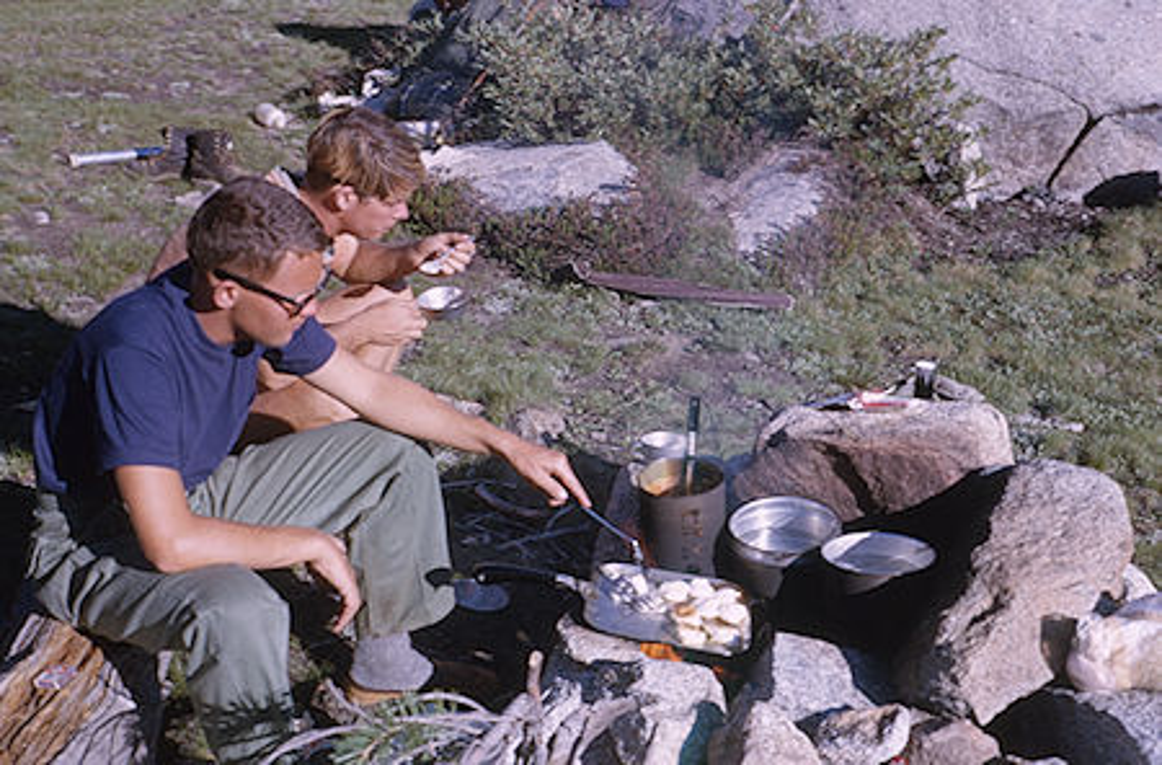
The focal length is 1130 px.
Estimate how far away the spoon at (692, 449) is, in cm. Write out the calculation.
Edge pixels: (695, 395), (689, 490)
Actual size parallel to the image plane: about 35.4 cm
Size in the image = sqrt((695 - 689)^2 + (490 - 395)^2) = 95 px
Depth = focal length * actual size / size in the image = 1130 * 35.4 / 95 = 421.1 cm
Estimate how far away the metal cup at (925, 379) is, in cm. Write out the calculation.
Edge pixels: (925, 360), (920, 399)
Actual size parallel to the image plane: about 16.9 cm
Size in the image = sqrt((925 - 920)^2 + (399 - 360)^2) = 39 px
Depth = focal length * actual size / size in the image = 1130 * 16.9 / 39 = 489.7 cm
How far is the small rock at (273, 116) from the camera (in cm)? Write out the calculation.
Edge pixels: (253, 108), (287, 126)
Actual size parallel to the image plane: about 40.5 cm
Size in the image = sqrt((287 - 253)^2 + (126 - 108)^2) = 38 px
Depth = focal length * actual size / size in the image = 1130 * 40.5 / 38 = 1204.3 cm
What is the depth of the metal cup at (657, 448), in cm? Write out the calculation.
Edge pixels: (634, 449), (686, 441)
Actual size parallel to the image plane: about 21.5 cm
Size in the image = sqrt((686 - 634)^2 + (449 - 441)^2) = 53 px
Depth = focal length * actual size / size in the image = 1130 * 21.5 / 53 = 458.4 cm
